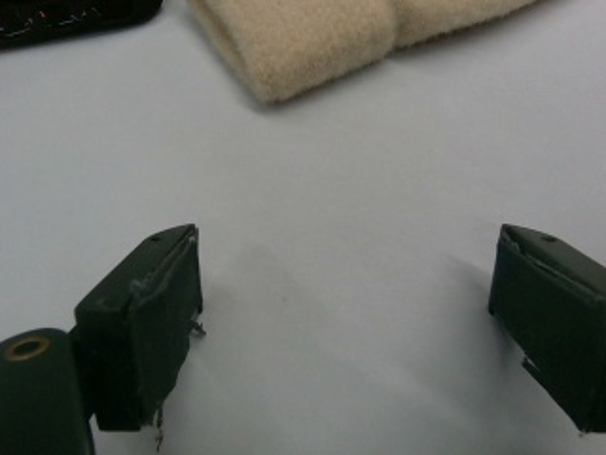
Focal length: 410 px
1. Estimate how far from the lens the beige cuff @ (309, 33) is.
12.9 cm
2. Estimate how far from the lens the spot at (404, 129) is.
13.3 cm
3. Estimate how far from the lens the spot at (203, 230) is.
11.6 cm
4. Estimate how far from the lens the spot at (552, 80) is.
14.4 cm
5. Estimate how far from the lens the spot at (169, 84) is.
14.5 cm
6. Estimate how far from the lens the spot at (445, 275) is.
10.9 cm
